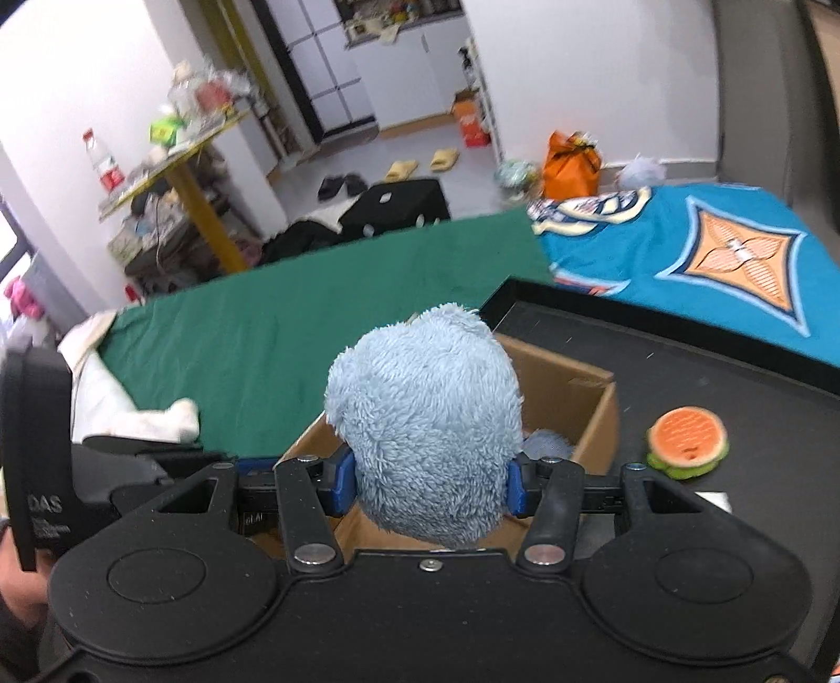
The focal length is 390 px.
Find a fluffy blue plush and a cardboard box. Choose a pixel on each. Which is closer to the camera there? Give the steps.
Fluffy blue plush: at (424, 399), depth ≈ 11.0 cm
Cardboard box: at (570, 397), depth ≈ 24.0 cm
Depths: 11.0 < 24.0
Closer to the camera: fluffy blue plush
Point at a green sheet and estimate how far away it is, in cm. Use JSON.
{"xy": [249, 344], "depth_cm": 51.9}
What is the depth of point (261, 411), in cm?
42.2
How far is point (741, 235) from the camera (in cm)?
36.5
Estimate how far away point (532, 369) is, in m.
0.250
